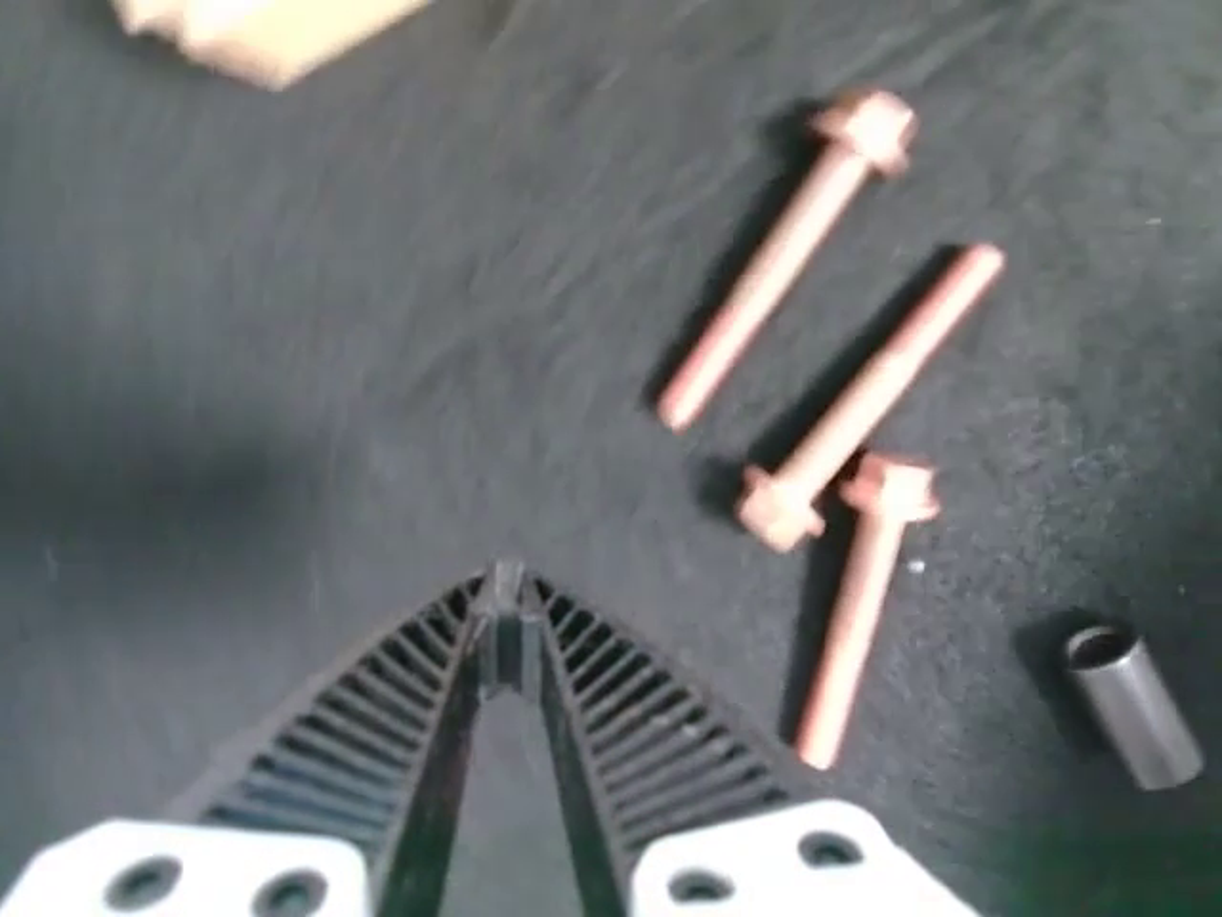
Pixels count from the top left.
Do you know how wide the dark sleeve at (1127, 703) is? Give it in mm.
18

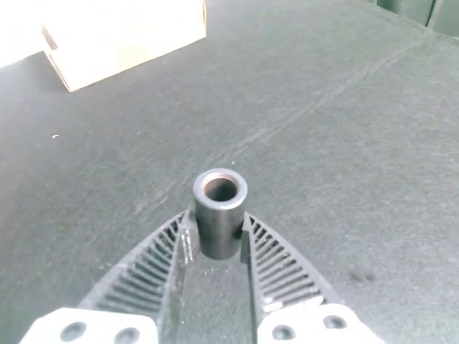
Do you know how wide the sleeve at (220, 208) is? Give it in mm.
18

